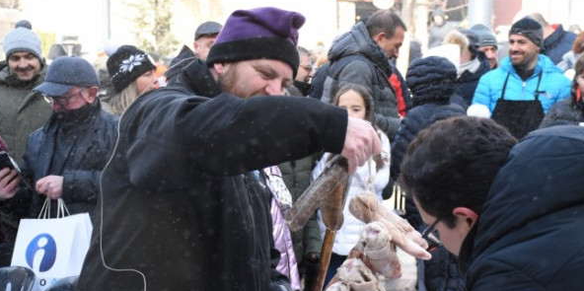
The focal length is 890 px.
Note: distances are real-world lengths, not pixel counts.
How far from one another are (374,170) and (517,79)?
245 centimetres

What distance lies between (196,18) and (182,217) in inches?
1377

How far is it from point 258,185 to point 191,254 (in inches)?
16.1

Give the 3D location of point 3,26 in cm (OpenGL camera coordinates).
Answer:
(-1243, 514, -3872)

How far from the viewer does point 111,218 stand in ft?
8.79

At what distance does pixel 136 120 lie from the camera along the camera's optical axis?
101 inches

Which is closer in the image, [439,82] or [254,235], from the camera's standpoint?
[254,235]

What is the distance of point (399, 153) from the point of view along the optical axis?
6.56 meters

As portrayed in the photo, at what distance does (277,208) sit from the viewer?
426 centimetres

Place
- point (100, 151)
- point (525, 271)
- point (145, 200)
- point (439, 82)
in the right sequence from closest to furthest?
1. point (525, 271)
2. point (145, 200)
3. point (100, 151)
4. point (439, 82)

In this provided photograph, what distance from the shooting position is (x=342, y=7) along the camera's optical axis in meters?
34.6

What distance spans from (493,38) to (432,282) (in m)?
4.85

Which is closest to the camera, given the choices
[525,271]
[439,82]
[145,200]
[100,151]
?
[525,271]

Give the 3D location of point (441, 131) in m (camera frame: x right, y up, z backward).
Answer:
(0.41, 0.04, -2.43)

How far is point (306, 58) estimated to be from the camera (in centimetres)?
1034

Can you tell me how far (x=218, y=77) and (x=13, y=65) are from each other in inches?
209

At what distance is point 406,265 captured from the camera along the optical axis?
878cm

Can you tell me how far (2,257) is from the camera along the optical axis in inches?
238

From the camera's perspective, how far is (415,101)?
686 cm

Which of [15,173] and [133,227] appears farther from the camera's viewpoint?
[15,173]

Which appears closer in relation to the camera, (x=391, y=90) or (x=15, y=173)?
(x=15, y=173)

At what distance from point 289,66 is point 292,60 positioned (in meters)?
0.02

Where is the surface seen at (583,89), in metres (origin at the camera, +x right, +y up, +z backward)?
(2.25, 0.43, -6.81)
